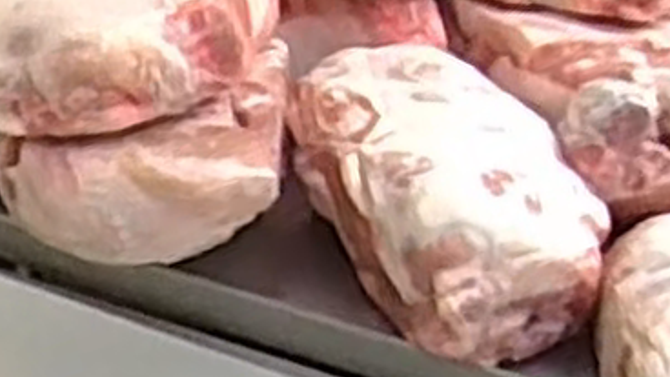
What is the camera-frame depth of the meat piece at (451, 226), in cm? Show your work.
Edge pixels: (339, 51), (550, 348)
Real size across the view ≈ 31.1 cm
Apparent size = √((550 − 339)² + (348 − 51)²) = 364 px
Focal length ≈ 1360 px
Depth = focal length × real size ÷ apparent size = 1360 × 31.1 ÷ 364 = 116.2 cm
